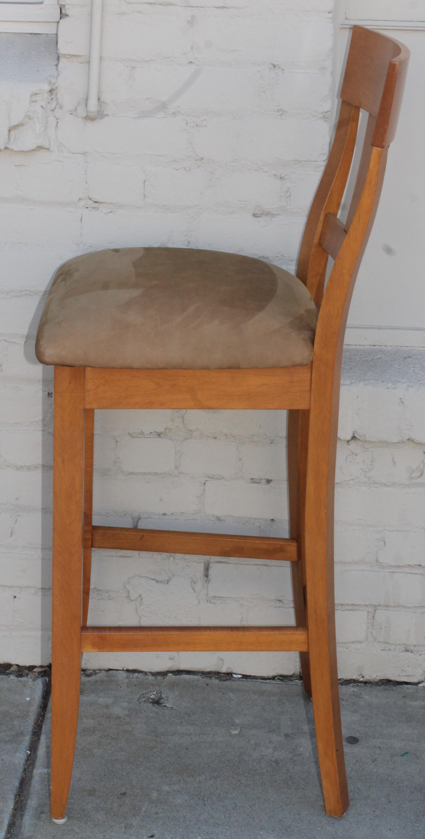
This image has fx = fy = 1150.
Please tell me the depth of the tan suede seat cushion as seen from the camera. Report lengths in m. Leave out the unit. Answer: 1.57
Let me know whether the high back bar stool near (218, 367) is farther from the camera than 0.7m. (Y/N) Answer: Y
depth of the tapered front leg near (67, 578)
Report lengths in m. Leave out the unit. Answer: 1.67
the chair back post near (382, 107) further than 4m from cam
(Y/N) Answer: N
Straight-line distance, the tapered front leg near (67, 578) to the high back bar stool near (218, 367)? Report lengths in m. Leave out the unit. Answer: 0.39
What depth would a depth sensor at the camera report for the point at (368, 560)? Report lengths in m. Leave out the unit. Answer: 2.10
